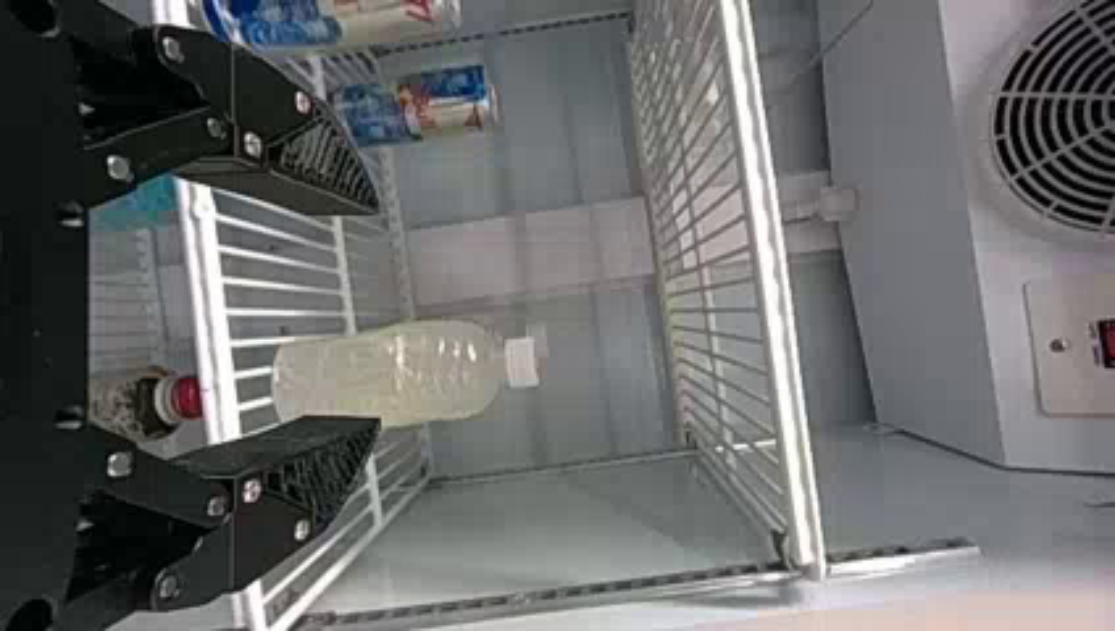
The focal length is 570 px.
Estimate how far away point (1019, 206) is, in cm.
38.7
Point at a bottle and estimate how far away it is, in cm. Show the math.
Position in the image: (411, 374)
Endpoints: (275, 390), (534, 359)
Span in the image = sqrt((534 - 275)^2 + (390 - 359)^2) = 261 px
Real span ≈ 15.2 cm
Distance from the camera = focal length * real span / span in the image = 570 * 15.2 / 261 = 33.2 cm
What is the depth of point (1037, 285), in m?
0.396
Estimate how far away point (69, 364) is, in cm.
8.5
